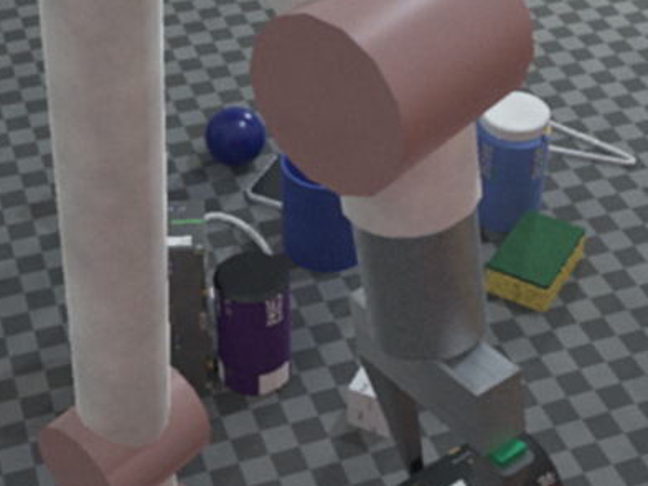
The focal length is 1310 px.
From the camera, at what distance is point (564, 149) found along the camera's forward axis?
1462 mm

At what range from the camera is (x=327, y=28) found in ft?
1.69

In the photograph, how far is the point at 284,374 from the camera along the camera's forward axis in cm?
118.6

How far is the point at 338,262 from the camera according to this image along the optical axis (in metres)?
1.31

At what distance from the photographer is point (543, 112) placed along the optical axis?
1294 mm

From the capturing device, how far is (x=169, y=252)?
1.08 m

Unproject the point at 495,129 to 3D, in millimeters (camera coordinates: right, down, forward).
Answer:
(168, -111, 1280)

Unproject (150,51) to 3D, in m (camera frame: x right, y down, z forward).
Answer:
(-0.094, -0.103, 0.708)

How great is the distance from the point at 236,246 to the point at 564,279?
33.2cm

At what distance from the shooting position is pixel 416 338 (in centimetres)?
61.9

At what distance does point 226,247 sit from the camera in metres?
1.34

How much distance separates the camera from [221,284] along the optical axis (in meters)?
1.12

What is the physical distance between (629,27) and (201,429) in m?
0.95

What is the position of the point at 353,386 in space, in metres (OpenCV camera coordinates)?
(0.026, 0.123, 1.136)
